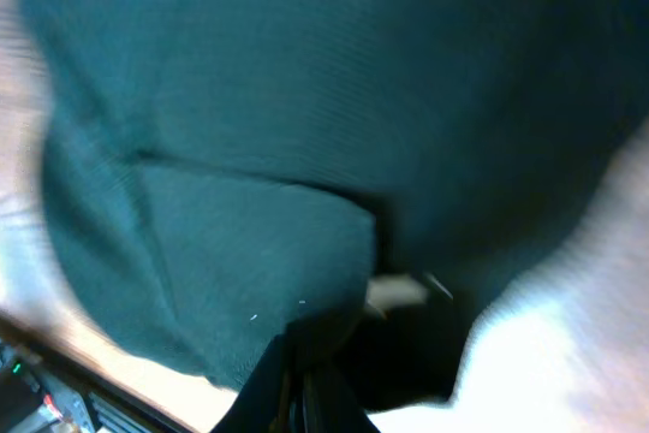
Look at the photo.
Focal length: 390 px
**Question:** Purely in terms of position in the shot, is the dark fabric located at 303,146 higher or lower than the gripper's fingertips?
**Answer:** higher

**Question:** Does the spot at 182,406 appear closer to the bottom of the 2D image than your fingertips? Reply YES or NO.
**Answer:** YES

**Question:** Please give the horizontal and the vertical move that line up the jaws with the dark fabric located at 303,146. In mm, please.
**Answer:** right by 3mm and up by 27mm

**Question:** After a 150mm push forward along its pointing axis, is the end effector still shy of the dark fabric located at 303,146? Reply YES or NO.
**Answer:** NO

